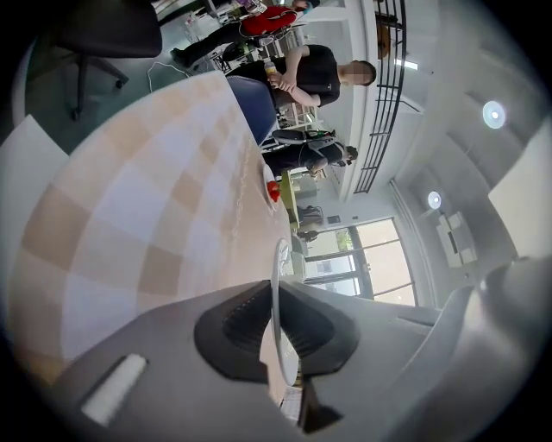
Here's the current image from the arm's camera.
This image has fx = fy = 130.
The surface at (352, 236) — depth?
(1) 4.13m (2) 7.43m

(1)

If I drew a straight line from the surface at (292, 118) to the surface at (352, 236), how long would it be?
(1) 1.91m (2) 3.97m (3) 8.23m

(2)

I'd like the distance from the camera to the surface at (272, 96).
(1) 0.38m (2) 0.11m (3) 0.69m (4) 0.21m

(3)

